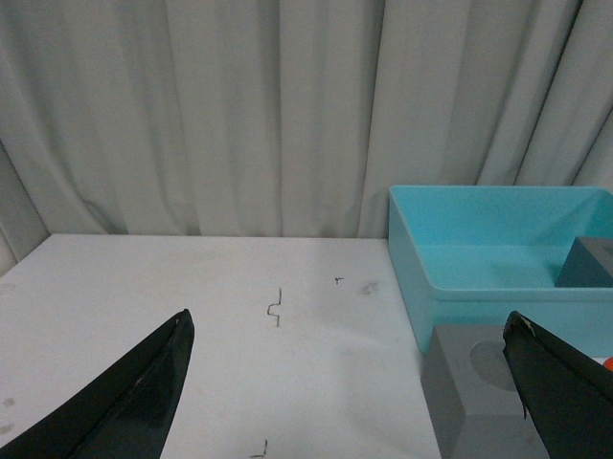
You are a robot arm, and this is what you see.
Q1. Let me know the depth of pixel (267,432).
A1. 34.6 centimetres

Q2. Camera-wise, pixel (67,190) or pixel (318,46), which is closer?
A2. pixel (318,46)

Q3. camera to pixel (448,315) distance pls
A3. 37.3 centimetres

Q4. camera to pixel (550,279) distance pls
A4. 52.8 centimetres

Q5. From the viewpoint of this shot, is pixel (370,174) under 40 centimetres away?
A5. no

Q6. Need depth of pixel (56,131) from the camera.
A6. 53.4 centimetres

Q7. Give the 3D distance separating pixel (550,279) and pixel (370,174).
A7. 29.0 centimetres

